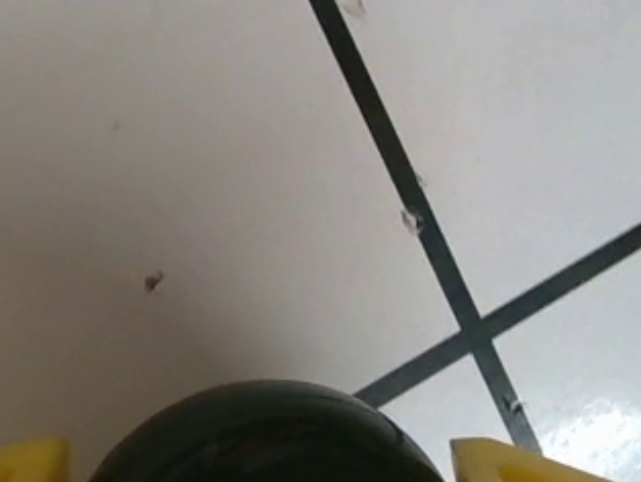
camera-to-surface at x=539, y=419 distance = 13.7 cm
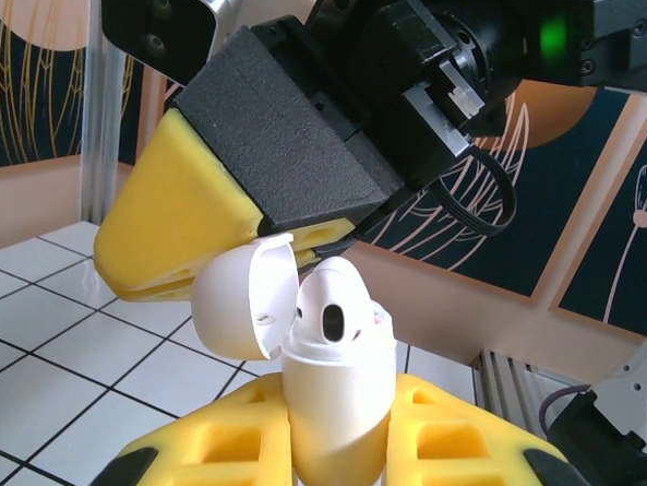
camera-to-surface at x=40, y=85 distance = 62.0 cm
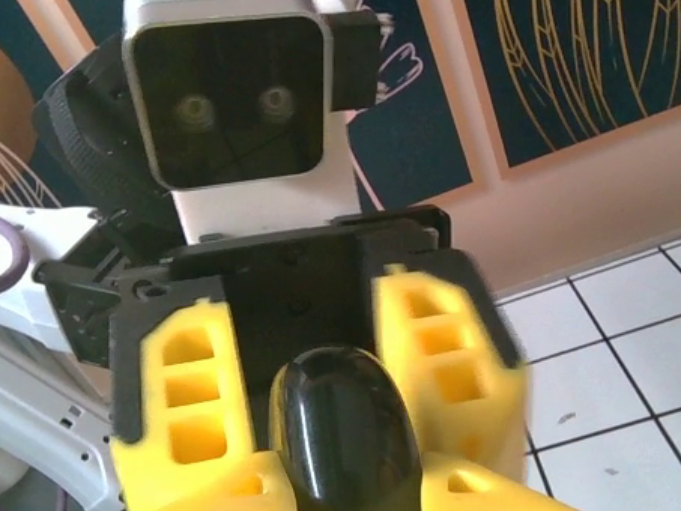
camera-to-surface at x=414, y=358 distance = 12.4 cm
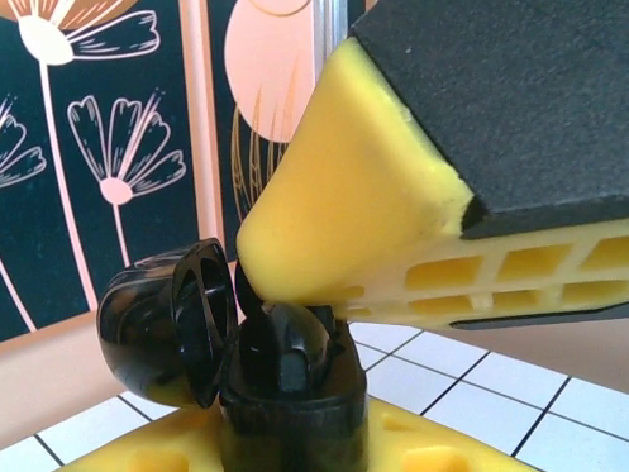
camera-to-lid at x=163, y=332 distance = 6.0 cm
